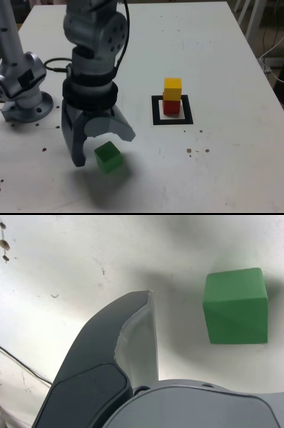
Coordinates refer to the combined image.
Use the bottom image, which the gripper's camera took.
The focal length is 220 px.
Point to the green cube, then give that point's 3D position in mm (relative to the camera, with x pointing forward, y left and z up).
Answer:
[236,306], at (138, -60, 10)

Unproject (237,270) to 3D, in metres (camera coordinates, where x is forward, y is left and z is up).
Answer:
(0.162, -0.072, 0.039)

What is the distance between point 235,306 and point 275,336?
82 mm

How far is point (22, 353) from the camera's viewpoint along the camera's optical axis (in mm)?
356

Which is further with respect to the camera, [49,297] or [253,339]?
[49,297]

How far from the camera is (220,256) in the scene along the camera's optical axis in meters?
0.160

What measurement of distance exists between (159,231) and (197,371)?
165 millimetres

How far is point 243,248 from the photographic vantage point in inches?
5.94

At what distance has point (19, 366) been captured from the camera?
39.1cm

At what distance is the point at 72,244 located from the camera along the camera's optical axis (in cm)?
19.3

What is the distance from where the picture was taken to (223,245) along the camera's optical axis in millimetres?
154

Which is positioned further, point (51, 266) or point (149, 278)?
point (51, 266)

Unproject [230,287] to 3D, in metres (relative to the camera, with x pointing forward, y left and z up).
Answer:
(0.148, -0.061, 0.023)

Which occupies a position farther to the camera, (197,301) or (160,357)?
(160,357)

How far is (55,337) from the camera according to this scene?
0.298 meters

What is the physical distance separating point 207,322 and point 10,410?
615 mm

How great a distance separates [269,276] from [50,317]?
0.238 m

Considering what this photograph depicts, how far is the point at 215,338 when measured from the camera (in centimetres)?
16.0
